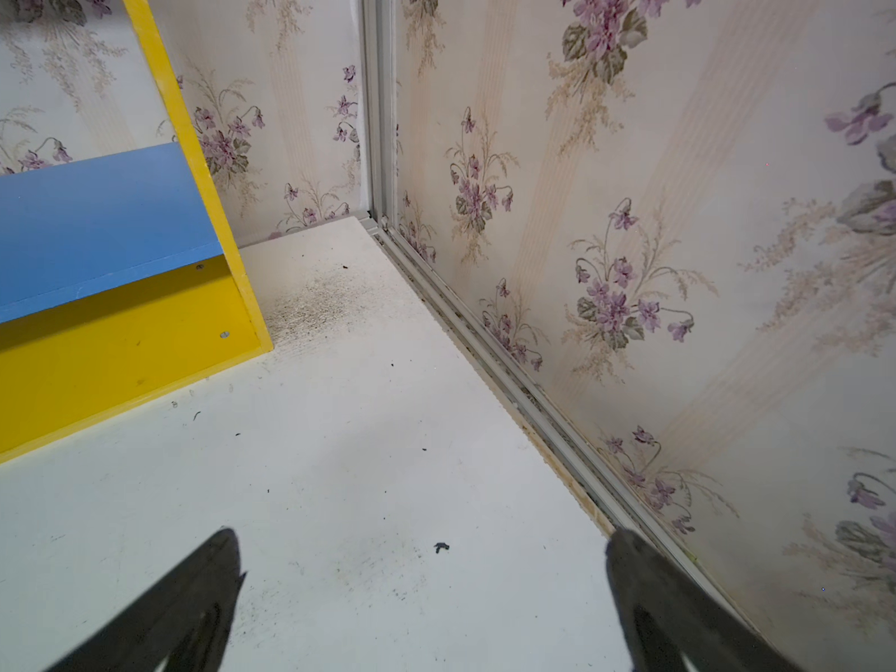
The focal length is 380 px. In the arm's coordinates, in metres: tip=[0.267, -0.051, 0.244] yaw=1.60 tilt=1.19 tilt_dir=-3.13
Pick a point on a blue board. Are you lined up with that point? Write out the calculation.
Blue board: at (38, 233)
Going straight down, the gripper lands at: (408, 641)
Offset right in the picture ≈ -0.317 m
Offset up in the picture ≈ 0.250 m
Picture right, in the arm's axes = (cos(yaw), sin(yaw)) = (cos(1.60), sin(1.60)) = (-0.029, 1.000)
Picture up, in the arm's axes = (-sin(yaw), cos(yaw)) = (-1.000, -0.029)
Move = offset right × picture right + offset up × picture up = -0.317 × (-0.029, 1.000) + 0.250 × (-1.000, -0.029) = (-0.241, -0.324) m
Target = tip + move = (0.267, -0.051) + (-0.241, -0.324) = (0.026, -0.375) m
Length of the move = √((-0.241)² + (-0.324)²) = 0.404 m
Lined up (within 0.02 m)? 0.404 ≥ 0.02, so no
